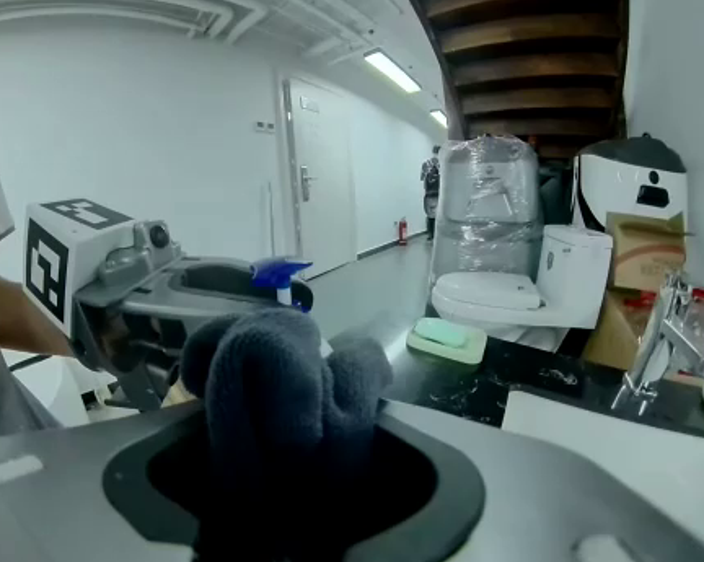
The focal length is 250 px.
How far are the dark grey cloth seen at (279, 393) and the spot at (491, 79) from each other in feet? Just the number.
7.1
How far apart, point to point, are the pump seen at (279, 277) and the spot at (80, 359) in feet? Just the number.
0.4
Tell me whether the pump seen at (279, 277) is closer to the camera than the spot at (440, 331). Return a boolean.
True
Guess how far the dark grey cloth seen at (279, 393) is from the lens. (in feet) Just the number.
0.2
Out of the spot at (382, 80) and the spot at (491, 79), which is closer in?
spot at (491, 79)
